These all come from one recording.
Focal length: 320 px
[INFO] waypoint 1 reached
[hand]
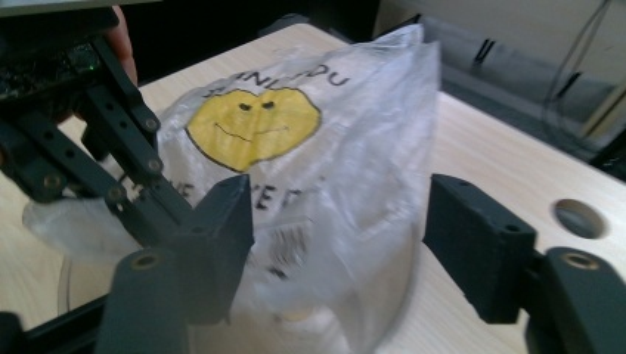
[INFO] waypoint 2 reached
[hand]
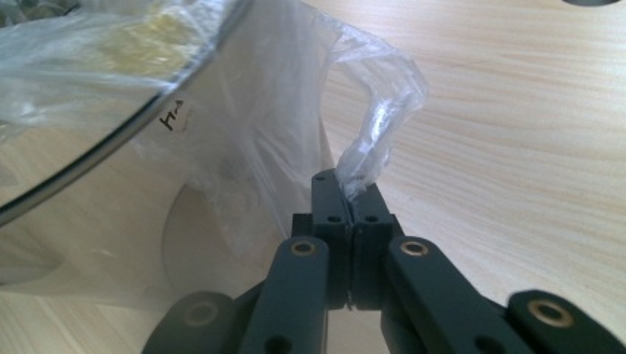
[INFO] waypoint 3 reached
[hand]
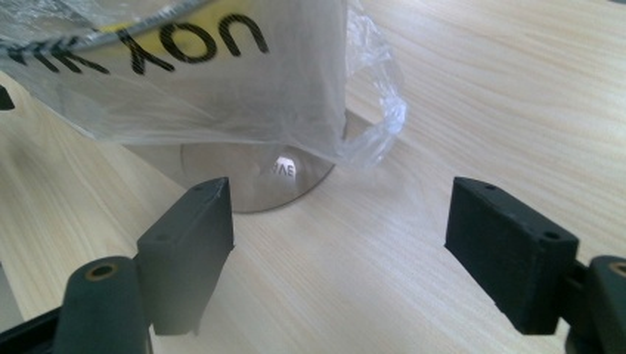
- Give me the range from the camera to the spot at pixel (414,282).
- 0.193 m.
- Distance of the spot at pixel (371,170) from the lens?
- 0.233 m.
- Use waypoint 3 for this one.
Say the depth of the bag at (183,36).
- 0.095 m.
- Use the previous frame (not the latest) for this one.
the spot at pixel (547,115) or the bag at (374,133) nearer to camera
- The bag at (374,133).
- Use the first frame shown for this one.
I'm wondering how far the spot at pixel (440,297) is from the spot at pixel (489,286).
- 0.239 m.
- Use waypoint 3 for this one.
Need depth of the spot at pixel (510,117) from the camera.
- 0.234 m.
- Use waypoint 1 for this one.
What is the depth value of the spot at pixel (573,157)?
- 1.222 m.
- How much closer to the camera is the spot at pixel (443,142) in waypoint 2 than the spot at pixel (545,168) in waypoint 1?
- 0.154 m.
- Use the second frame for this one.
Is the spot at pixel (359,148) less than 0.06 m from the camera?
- No.
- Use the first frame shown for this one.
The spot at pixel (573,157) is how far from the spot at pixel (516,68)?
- 0.613 m.
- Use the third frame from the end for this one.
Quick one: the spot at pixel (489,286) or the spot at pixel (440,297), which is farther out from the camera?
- The spot at pixel (440,297).
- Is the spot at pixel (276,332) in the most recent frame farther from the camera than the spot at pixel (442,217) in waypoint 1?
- Yes.
